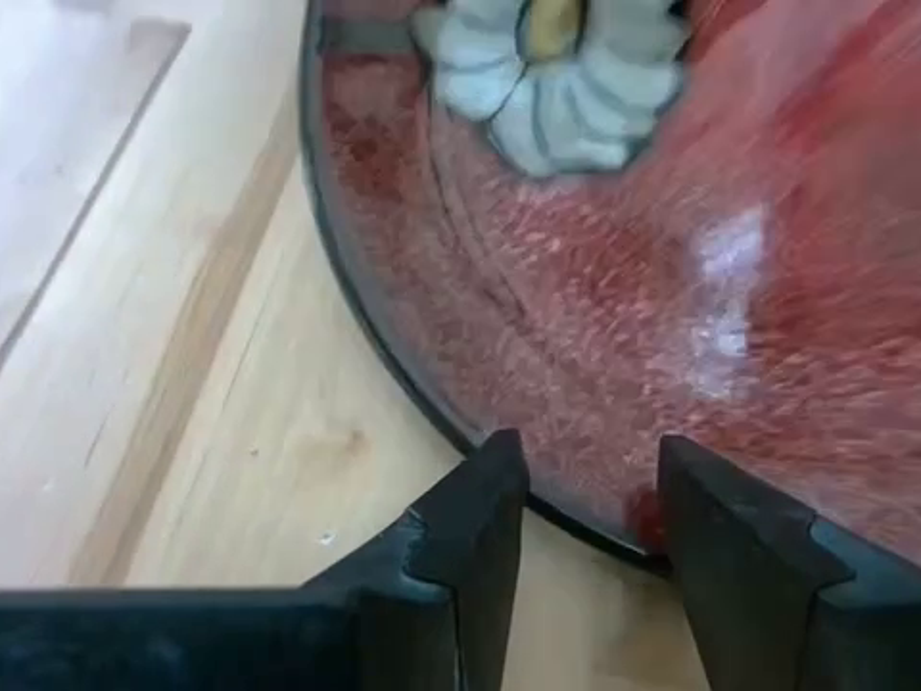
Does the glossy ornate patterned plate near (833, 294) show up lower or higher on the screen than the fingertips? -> The glossy ornate patterned plate near (833, 294) is higher in the image.
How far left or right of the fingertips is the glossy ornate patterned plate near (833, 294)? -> 5 centimetres to the right, more or less.
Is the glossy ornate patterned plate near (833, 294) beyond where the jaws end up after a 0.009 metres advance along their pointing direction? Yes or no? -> yes
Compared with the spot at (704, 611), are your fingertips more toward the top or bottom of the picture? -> The fingertips are closer to the top edge than the spot at (704, 611).
